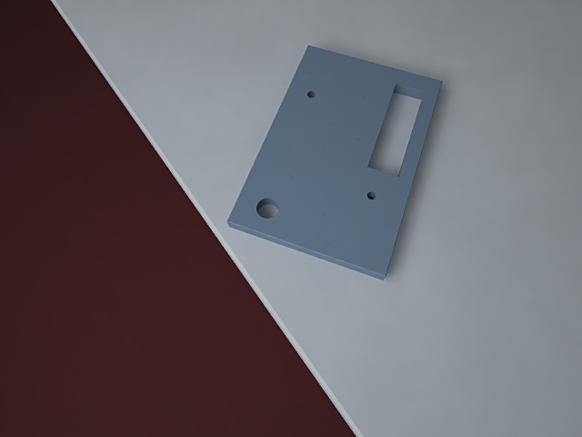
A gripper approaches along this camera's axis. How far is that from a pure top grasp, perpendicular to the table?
22°
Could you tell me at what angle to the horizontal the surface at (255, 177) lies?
0°
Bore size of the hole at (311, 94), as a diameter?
0.6 centimetres
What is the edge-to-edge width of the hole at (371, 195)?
0.6 centimetres
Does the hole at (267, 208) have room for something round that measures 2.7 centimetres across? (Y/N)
N
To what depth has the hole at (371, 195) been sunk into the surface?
0.6 centimetres
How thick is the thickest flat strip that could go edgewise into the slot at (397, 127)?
2.1 centimetres
